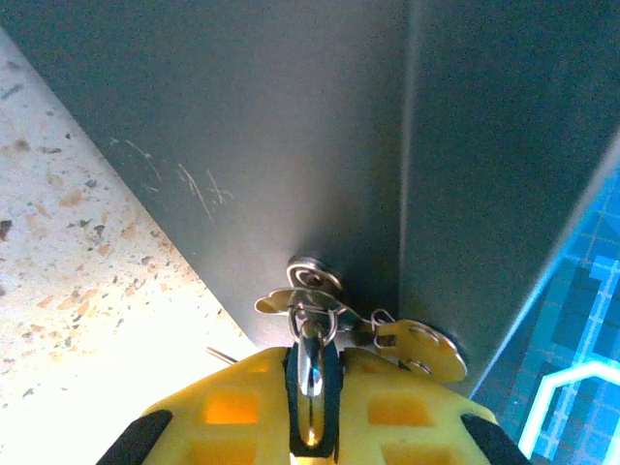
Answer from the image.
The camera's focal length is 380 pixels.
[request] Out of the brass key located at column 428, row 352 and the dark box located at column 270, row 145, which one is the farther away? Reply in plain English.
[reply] In terms of distance to the camera, between the brass key located at column 428, row 352 and the dark box located at column 270, row 145 the larger belongs to the brass key.
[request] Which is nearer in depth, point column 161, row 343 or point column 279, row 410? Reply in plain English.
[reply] In this photo, of point column 161, row 343 and point column 279, row 410, the one closer to the camera is point column 279, row 410.
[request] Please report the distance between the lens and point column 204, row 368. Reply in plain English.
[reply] Measured from the camera, point column 204, row 368 is 5.3 inches away.
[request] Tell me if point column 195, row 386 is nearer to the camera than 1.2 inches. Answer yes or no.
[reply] No.
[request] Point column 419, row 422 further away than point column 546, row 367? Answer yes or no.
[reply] No.
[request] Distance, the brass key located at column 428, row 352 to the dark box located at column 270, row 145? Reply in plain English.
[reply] The distance from the brass key located at column 428, row 352 to the dark box located at column 270, row 145 is 1.9 inches.
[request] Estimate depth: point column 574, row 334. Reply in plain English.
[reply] Looking through the camera, point column 574, row 334 is about 21.4 inches away.
